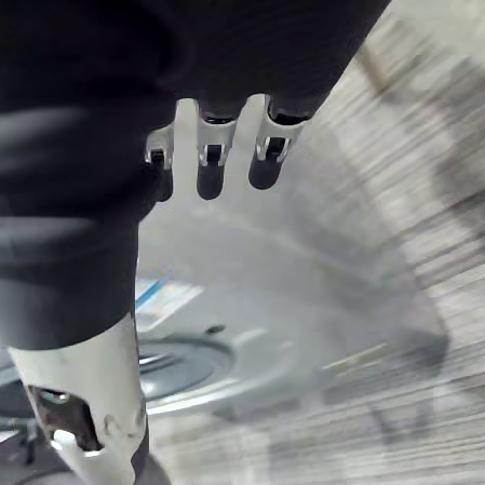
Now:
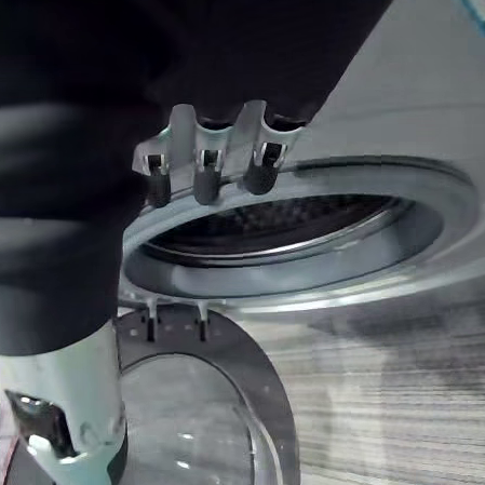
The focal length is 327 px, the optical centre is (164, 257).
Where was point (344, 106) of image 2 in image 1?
hidden
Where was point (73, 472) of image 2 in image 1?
on the gripper
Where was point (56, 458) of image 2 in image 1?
on the gripper
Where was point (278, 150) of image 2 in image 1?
on the gripper
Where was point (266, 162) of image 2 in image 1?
on the gripper
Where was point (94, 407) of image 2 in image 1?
on the gripper
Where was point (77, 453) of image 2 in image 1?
on the gripper
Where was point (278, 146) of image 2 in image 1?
on the gripper
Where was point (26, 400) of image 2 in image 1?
on the gripper
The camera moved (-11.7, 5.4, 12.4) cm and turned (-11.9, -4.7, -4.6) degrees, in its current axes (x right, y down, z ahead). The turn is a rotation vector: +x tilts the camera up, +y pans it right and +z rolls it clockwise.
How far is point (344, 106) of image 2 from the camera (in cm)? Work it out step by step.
Match in image 1: hidden, so can't triangulate
Depth ≈ 13.0 cm
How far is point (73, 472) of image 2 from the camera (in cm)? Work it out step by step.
Match in image 1: it moves with the camera, so can't triangulate
Depth ≈ 9.7 cm
